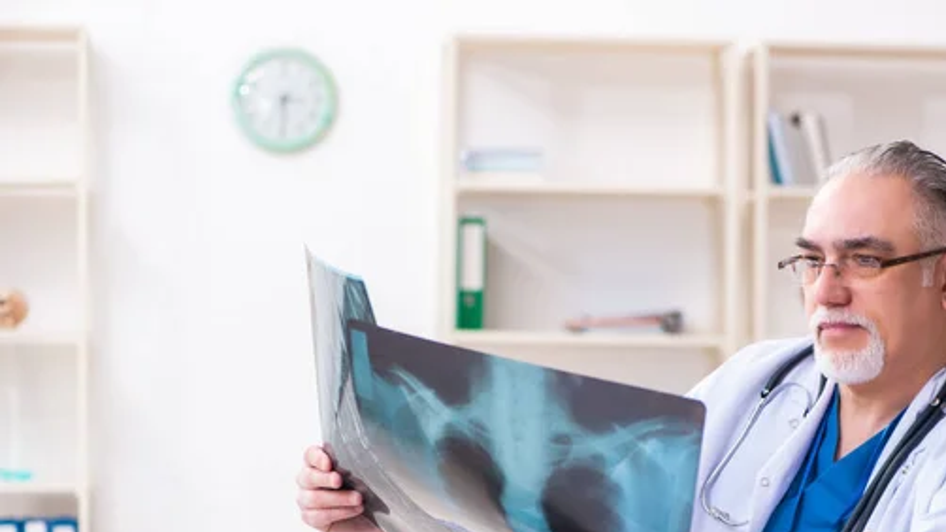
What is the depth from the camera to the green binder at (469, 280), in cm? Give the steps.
Opposite edges: (472, 216), (470, 330)
Real span parallel to the image plane ~ 30.1 cm
Span in the image = sqrt((472 - 470)**2 + (330 - 216)**2) = 114 px
Focal length ~ 1660 px
Depth = focal length * real span / span in the image = 1660 * 30.1 / 114 = 438.3 cm
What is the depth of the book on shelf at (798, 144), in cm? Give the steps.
Opposite edges: (798, 111), (798, 187)
Real span parallel to the image plane ~ 20.3 cm
Span in the image = 187 - 111 = 76 px
Depth = focal length * real span / span in the image = 1660 * 20.3 / 76 = 443.4 cm
